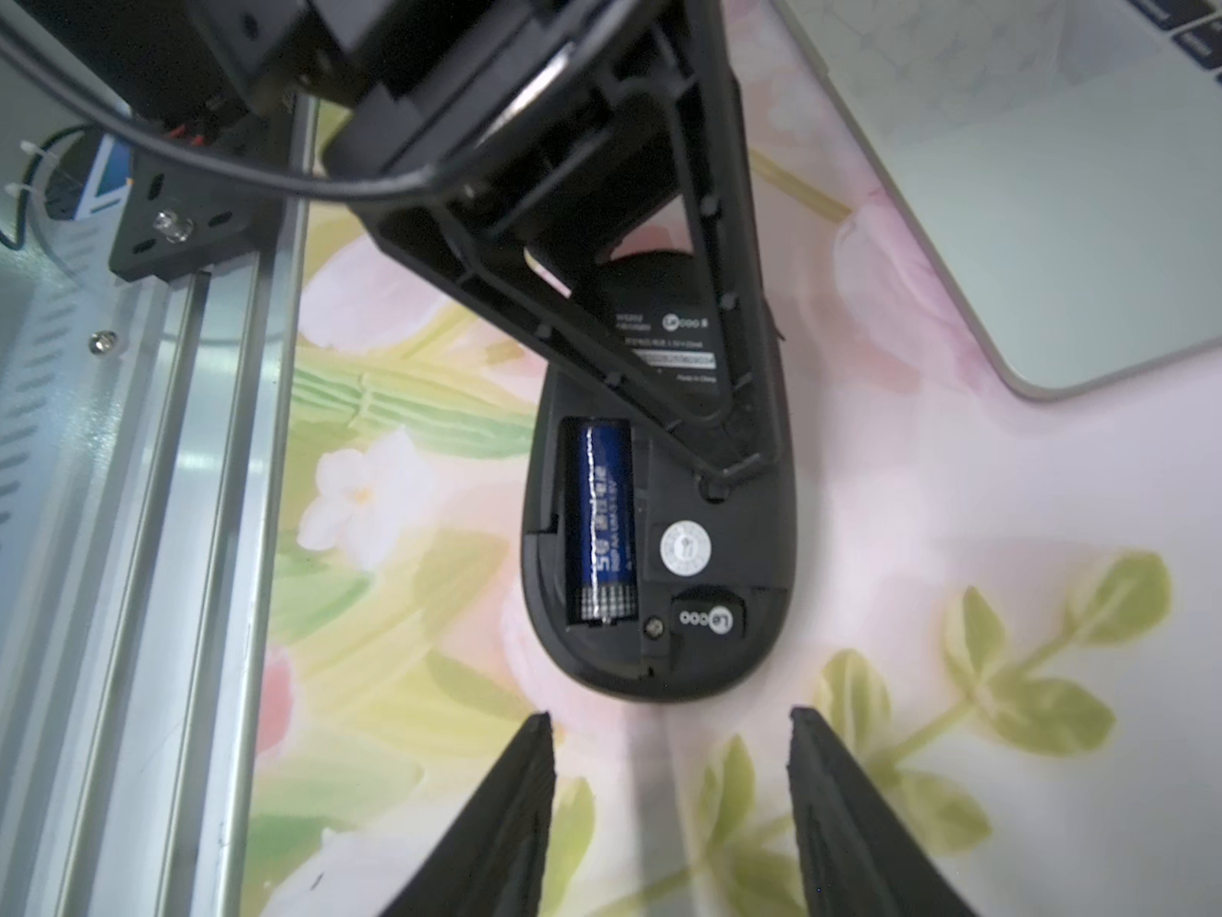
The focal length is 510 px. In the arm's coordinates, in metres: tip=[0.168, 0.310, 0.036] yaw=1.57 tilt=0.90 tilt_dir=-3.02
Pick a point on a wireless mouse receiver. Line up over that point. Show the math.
Wireless mouse receiver: at (708, 617)
Spot straight below the gripper: (688, 732)
Offset right in the image ≈ 0.008 m
Offset up in the image ≈ 0.021 m
Image right, in the arm's axes = (cos(yaw), sin(yaw)) = (cos(1.57), sin(1.57)) = (0.001, 1.000)
Image up, in the arm's axes = (-sin(yaw), cos(yaw)) = (-1.000, 0.001)
Move = offset right * image right + offset up * image up = 0.008 * (0.001, 1.000) + 0.021 * (-1.000, 0.001) = (-0.021, 0.008) m
New position = tip + move = (0.168, 0.310) + (-0.021, 0.008) = (0.147, 0.318) m
Length of the move = sqrt((-0.021)^2 + 0.008^2) = 0.022 m
Lined up before moving (within 0.02 m)? 0.022 >= 0.02, so no
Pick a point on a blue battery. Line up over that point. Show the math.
Blue battery: at (608, 524)
Spot straight below the gripper: (688, 732)
Offset right in the image ≈ -0.013 m
Offset up in the image ≈ 0.039 m
Image right, in the arm's axes = (cos(yaw), sin(yaw)) = (cos(1.57), sin(1.57)) = (0.001, 1.000)
Image up, in the arm's axes = (-sin(yaw), cos(yaw)) = (-1.000, 0.001)
Move = offset right * image right + offset up * image up = -0.013 * (0.001, 1.000) + 0.039 * (-1.000, 0.001) = (-0.039, -0.013) m
New position = tip + move = (0.168, 0.310) + (-0.039, -0.013) = (0.129, 0.297) m
Length of the move = sqrt((-0.039)^2 + (-0.013)^2) = 0.041 m
Lined up before moving (within 0.02 m)? 0.041 >= 0.02, so no
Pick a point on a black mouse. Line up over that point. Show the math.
Black mouse: at (654, 556)
Spot straight below the gripper: (688, 732)
Offset right in the image ≈ -0.003 m
Offset up in the image ≈ 0.032 m
Image right, in the arm's axes = (cos(yaw), sin(yaw)) = (cos(1.57), sin(1.57)) = (0.001, 1.000)
Image up, in the arm's axes = (-sin(yaw), cos(yaw)) = (-1.000, 0.001)
Move = offset right * image right + offset up * image up = -0.003 * (0.001, 1.000) + 0.032 * (-1.000, 0.001) = (-0.032, -0.003) m
New position = tip + move = (0.168, 0.310) + (-0.032, -0.003) = (0.136, 0.307) m
Length of the move = sqrt((-0.032)^2 + (-0.003)^2) = 0.032 m
Lined up before moving (within 0.02 m)? 0.032 >= 0.02, so no
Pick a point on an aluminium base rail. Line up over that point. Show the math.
Aluminium base rail: at (179, 556)
Spot straight below the gripper: (688, 732)
Offset right in the image ≈ -0.167 m
Offset up in the image ≈ 0.044 m
Image right, in the arm's axes = (cos(yaw), sin(yaw)) = (cos(1.57), sin(1.57)) = (0.001, 1.000)
Image up, in the arm's axes = (-sin(yaw), cos(yaw)) = (-1.000, 0.001)
Move = offset right * image right + offset up * image up = -0.167 * (0.001, 1.000) + 0.044 * (-1.000, 0.001) = (-0.044, -0.167) m
New position = tip + move = (0.168, 0.310) + (-0.044, -0.167) = (0.124, 0.143) m
Length of the move = sqrt((-0.044)^2 + (-0.167)^2) = 0.173 m
Lined up before moving (within 0.02 m)? 0.173 >= 0.02, so no
